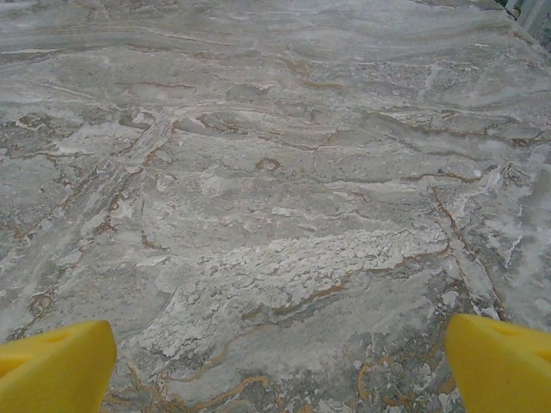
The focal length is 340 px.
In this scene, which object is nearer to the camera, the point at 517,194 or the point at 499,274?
the point at 499,274

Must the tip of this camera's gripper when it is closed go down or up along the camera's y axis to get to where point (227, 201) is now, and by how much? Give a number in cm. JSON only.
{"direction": "up", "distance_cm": 3.8}

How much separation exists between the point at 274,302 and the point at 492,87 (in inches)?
9.06

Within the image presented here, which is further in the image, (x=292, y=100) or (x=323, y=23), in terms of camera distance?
(x=323, y=23)

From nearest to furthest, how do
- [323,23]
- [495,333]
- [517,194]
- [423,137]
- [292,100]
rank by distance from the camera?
1. [495,333]
2. [517,194]
3. [423,137]
4. [292,100]
5. [323,23]

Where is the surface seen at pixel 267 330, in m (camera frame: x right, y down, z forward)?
(-0.004, 0.054, 0.146)

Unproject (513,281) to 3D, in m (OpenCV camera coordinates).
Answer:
(0.111, 0.035, 0.156)

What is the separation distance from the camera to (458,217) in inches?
7.03

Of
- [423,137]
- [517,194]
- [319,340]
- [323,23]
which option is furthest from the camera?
[323,23]

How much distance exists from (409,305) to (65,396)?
0.432 ft

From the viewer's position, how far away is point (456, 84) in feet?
0.824

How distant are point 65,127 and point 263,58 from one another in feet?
0.528

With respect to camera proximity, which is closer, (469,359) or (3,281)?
(469,359)

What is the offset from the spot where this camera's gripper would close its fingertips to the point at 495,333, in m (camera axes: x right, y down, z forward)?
(0.049, -0.006, -0.017)

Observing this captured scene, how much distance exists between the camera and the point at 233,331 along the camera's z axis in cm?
14.6

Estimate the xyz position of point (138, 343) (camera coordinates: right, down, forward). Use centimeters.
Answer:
(-6.0, 5.9, 14.4)

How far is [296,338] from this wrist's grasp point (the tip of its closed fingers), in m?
0.055

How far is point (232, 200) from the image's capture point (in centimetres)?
19.0

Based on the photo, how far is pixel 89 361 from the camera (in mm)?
82

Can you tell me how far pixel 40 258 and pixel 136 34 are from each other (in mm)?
237

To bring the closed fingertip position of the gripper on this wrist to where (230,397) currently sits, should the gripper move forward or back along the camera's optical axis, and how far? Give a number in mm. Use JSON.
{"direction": "forward", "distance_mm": 37}

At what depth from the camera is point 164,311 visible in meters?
0.152

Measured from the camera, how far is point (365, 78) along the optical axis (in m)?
0.259

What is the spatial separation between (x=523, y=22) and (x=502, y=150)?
0.711 ft

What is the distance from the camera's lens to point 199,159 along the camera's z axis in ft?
0.691

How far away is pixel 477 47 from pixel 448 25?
1.71 inches

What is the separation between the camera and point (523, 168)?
199 millimetres
